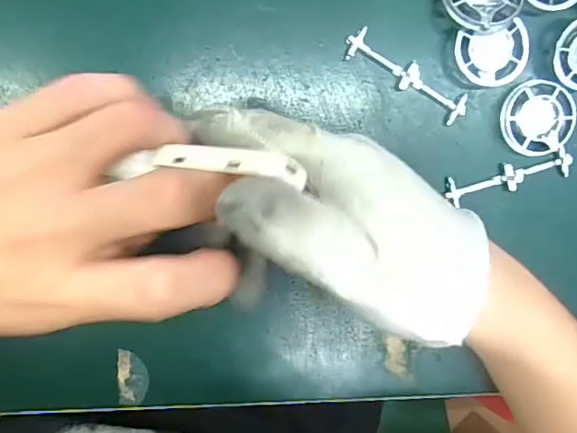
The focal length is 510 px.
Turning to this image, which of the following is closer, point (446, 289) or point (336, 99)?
point (446, 289)

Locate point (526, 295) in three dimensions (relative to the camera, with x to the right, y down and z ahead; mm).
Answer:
(101, 34, 222)

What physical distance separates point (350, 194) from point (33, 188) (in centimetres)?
10.8

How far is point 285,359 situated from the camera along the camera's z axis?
11.52 inches

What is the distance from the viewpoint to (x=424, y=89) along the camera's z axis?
10.57 inches

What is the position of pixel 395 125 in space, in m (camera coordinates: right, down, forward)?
(0.057, -0.048, 0.273)

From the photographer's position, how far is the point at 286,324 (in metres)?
0.292

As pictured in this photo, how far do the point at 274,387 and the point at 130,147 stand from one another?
0.571ft

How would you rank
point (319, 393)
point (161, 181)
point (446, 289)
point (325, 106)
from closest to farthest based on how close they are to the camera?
point (161, 181) < point (446, 289) < point (325, 106) < point (319, 393)

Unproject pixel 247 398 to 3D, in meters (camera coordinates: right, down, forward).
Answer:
(-0.023, 0.103, 0.295)

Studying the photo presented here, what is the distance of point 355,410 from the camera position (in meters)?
0.424

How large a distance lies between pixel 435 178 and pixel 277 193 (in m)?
0.151

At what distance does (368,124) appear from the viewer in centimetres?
27.1

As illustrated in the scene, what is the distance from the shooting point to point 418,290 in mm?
188

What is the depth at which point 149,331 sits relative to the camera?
0.278 metres

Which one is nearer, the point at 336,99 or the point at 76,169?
the point at 76,169

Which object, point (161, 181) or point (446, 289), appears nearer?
point (161, 181)

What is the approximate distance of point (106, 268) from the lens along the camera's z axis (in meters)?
0.161

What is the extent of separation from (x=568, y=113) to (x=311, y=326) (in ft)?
0.588

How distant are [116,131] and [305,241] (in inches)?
2.99

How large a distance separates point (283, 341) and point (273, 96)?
0.445ft

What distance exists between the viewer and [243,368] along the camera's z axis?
29.2cm

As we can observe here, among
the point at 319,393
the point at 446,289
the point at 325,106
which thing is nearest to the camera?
the point at 446,289
